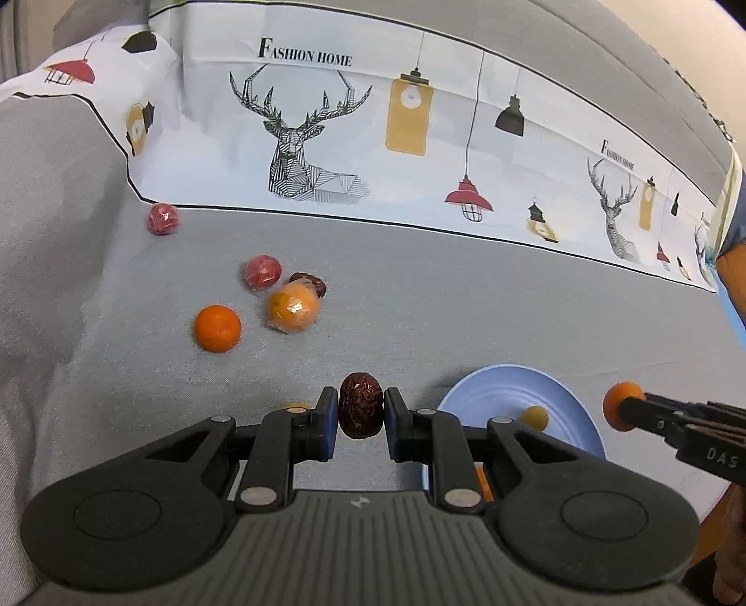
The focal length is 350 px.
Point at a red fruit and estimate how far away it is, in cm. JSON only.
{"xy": [262, 272], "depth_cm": 29.0}
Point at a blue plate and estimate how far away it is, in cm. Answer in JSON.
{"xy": [501, 390], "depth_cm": 29.5}
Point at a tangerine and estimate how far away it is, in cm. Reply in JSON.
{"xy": [216, 325], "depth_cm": 24.6}
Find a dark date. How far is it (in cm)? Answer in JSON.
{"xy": [361, 394], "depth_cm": 15.2}
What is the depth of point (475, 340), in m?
0.34
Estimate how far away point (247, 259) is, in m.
0.32
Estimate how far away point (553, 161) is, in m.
0.49
